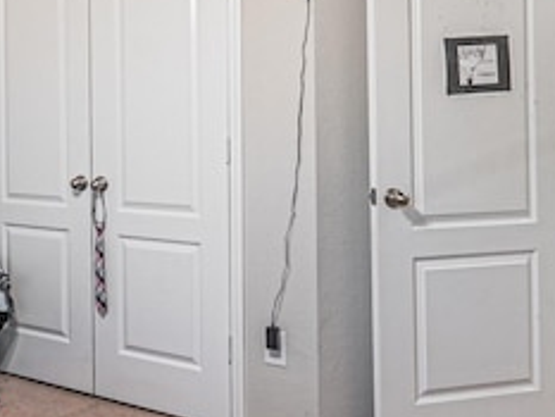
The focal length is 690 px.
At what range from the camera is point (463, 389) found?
2798mm

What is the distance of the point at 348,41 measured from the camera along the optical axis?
2.62 meters

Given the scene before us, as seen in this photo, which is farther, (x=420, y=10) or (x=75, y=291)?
(x=75, y=291)

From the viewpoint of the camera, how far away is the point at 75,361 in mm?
3101

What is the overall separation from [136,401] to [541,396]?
60.1 inches

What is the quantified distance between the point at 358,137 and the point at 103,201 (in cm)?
110

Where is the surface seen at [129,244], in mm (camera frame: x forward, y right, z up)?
(2939, -639, -156)

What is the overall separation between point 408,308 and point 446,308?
148mm

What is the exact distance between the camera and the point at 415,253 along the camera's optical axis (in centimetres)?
266

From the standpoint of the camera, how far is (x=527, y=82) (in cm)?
273

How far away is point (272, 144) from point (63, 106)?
0.99 m

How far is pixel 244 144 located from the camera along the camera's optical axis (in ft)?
8.82

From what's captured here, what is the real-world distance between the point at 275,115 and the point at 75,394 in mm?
1567

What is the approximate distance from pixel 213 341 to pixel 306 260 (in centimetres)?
53

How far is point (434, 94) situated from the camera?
8.60ft

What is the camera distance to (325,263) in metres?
2.67

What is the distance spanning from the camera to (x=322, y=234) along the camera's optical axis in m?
2.66

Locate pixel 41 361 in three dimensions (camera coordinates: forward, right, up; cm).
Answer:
(317, -111, -73)

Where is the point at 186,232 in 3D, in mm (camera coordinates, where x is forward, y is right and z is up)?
(2842, -379, -96)
